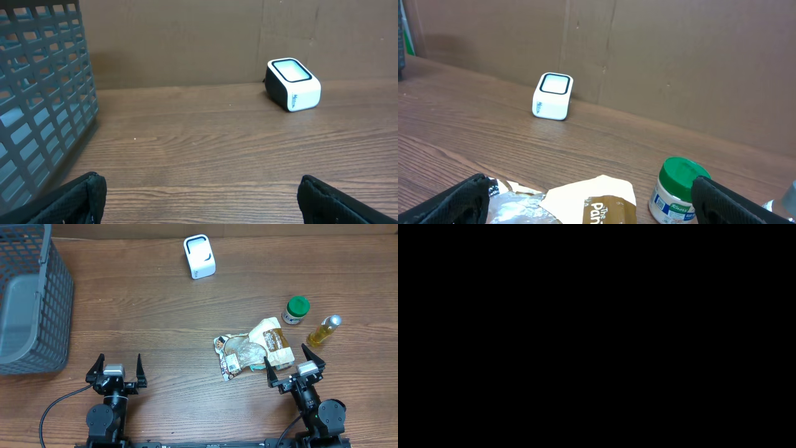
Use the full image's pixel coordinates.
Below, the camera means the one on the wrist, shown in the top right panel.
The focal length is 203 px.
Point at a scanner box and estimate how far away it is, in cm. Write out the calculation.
Pixel: (553, 96)
Opposite edges: (534, 93), (569, 98)
Apparent size = √((569 - 534)² + (98 - 93)²) = 35 px
Real size ≈ 9.0 cm
Distance from the camera = focal length · real size / apparent size = 203 · 9.0 / 35 = 52.2 cm
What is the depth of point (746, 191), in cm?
38.3
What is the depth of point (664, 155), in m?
0.45
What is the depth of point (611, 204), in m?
0.23
